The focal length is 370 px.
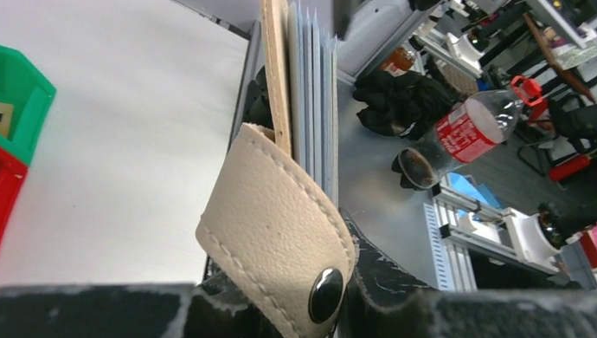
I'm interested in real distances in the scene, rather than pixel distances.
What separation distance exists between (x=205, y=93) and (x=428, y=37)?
3.496ft

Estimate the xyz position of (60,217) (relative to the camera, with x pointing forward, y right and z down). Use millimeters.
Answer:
(453, -279, 56)

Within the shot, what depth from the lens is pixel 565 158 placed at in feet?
12.75

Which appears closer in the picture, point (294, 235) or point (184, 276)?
point (294, 235)

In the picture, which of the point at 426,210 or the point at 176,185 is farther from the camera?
the point at 426,210

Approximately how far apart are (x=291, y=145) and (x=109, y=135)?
0.52 m

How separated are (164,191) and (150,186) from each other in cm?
1.9

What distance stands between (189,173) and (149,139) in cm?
7.8

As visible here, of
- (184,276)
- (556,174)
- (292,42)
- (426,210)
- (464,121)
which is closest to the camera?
(292,42)

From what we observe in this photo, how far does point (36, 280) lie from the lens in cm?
41.0

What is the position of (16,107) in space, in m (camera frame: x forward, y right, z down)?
(0.483, -0.352, -0.077)

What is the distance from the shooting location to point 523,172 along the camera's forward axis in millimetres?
3505

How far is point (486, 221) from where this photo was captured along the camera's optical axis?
0.95 metres

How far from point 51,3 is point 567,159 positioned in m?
4.58

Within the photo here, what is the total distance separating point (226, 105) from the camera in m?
0.69

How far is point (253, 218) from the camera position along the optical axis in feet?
0.24

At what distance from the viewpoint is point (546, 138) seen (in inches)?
156.12

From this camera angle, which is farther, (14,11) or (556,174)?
(556,174)

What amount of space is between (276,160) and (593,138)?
448.2cm

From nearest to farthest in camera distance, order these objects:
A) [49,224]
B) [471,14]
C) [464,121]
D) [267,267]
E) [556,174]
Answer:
[267,267] < [49,224] < [464,121] < [471,14] < [556,174]

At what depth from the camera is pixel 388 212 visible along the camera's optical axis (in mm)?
769

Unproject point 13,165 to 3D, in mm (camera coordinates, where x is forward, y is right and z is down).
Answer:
(413, -303, -3)

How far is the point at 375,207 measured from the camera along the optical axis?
0.76m
